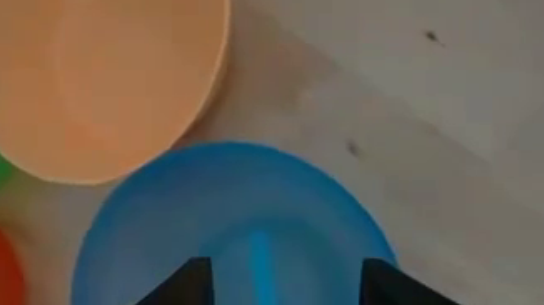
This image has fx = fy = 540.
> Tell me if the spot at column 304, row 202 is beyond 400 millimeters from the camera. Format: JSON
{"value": false}
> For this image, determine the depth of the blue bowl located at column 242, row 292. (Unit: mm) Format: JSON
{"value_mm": 310}
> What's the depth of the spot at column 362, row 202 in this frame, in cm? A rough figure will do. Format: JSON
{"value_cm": 30}
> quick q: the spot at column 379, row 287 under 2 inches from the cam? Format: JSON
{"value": false}
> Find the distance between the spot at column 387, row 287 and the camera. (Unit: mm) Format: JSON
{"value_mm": 85}
